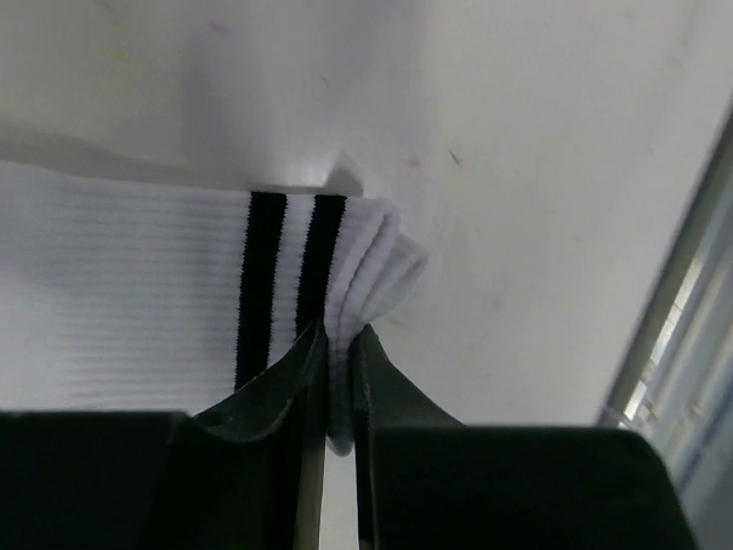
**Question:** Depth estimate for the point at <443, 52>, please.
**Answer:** around 14 cm

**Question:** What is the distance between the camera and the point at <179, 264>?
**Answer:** around 13 cm

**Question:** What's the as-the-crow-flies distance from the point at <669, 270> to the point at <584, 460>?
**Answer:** around 21 cm

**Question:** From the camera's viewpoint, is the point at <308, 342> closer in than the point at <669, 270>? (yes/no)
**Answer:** yes

